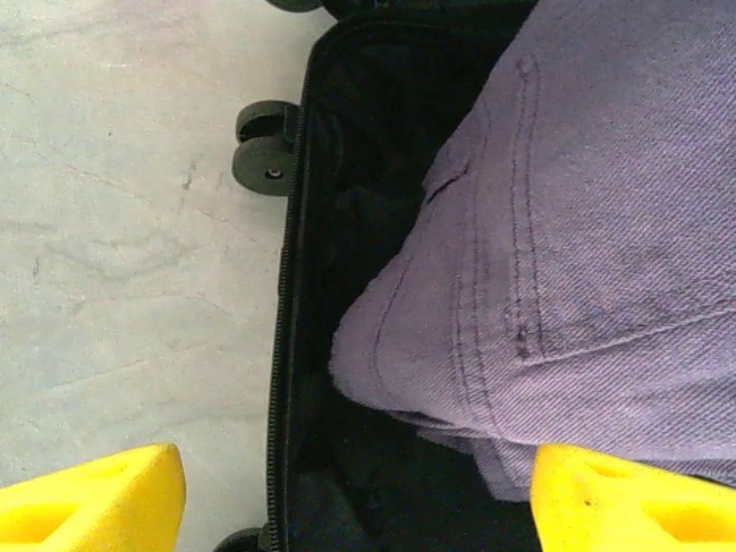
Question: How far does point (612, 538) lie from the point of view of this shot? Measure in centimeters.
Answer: Maybe 6.7 cm.

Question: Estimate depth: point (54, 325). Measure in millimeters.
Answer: It's about 326 mm away.

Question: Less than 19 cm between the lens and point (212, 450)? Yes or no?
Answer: no

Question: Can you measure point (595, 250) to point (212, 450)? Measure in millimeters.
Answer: ~255 mm

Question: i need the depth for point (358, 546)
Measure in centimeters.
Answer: The depth is 24.1 cm.

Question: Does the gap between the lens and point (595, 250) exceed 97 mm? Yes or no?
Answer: yes

